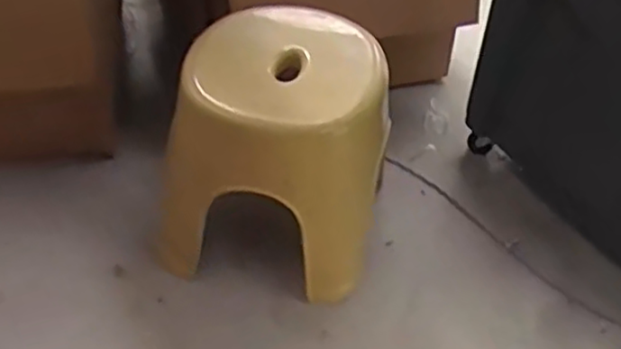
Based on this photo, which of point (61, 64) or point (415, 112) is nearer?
point (61, 64)

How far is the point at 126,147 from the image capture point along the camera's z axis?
1.18 meters

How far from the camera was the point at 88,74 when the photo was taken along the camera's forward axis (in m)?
1.06

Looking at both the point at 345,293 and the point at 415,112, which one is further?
the point at 415,112

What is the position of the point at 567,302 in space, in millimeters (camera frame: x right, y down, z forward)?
(374, 186, 982)

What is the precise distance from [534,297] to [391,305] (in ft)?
0.73

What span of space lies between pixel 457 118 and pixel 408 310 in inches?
16.67

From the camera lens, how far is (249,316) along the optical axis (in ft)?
3.10

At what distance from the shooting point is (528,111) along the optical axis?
1099 millimetres

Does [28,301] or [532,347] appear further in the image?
[28,301]

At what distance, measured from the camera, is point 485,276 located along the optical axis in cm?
102.5

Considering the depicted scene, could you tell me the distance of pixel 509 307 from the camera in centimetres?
97.9

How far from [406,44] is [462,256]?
0.44 meters

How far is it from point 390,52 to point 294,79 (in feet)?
1.37

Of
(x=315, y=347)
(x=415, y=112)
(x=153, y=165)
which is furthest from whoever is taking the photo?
(x=415, y=112)

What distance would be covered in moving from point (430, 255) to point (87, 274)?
0.50 metres

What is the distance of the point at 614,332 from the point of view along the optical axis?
0.94m

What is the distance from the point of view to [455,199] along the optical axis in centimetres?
114.1

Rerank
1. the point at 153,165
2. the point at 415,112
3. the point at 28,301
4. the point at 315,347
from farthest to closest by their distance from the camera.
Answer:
the point at 415,112 → the point at 153,165 → the point at 28,301 → the point at 315,347

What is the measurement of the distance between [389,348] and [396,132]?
0.48 meters

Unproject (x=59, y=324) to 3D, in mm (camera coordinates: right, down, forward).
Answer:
(-339, 205, 999)

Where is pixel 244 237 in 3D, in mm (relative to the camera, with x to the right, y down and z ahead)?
(-83, 82, 918)

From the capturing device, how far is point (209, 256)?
0.95 meters
